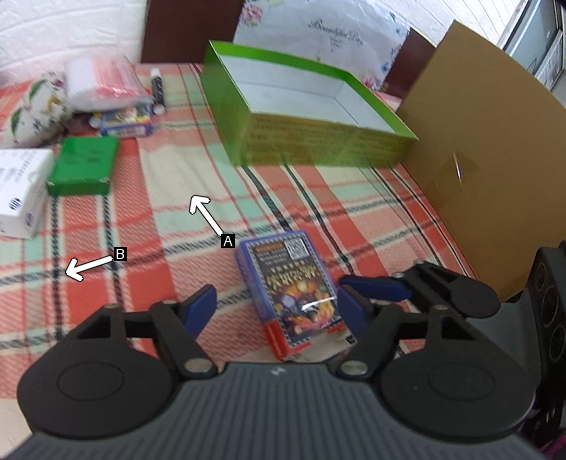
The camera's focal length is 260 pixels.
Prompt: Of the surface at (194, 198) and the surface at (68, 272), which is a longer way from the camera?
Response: surface at (194, 198)

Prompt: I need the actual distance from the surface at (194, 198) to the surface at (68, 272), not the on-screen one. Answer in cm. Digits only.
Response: 12.2

